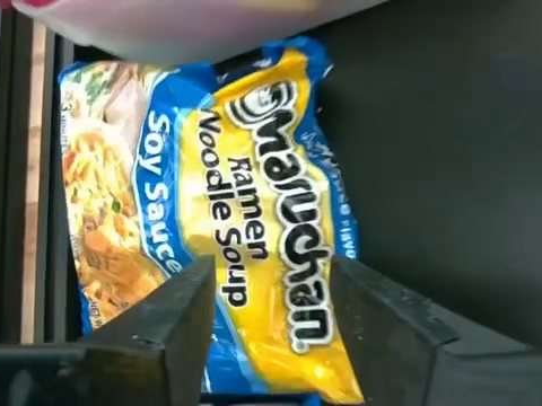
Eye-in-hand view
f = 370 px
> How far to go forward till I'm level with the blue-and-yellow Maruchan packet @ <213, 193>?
It's 0.5 inches.
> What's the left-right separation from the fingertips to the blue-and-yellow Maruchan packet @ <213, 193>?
0.7 inches left, roughly.
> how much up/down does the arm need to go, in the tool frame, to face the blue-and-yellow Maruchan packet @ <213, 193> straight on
That's 0.8 inches up, gripper frame.
